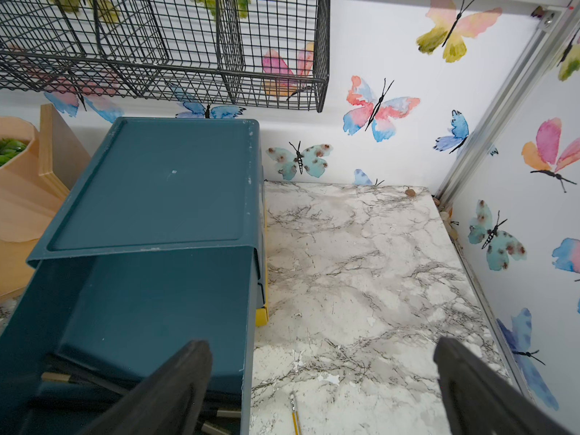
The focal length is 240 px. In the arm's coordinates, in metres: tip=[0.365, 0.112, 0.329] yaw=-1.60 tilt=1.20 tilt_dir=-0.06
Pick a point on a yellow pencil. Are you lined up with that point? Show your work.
Yellow pencil: at (295, 414)
Where the gripper would land if lowered vertically: (295, 423)
Gap right in the image ≈ 0.001 m
Gap up in the image ≈ 0.009 m
Image right, in the arm's axes = (cos(yaw), sin(yaw)) = (cos(-1.60), sin(-1.60)) = (-0.029, -1.000)
Image up, in the arm's axes = (-sin(yaw), cos(yaw)) = (1.000, -0.029)
Move = gap right * image right + gap up * image up = 0.001 * (-0.029, -1.000) + 0.009 * (1.000, -0.029) = (0.009, -0.001) m
New position = tip + move = (0.365, 0.112) + (0.009, -0.001) = (0.374, 0.111) m
Length of the move = sqrt(0.009^2 + (-0.001)^2) = 0.009 m
Lined up (within 0.02 m)? 0.009 < 0.02, so yes
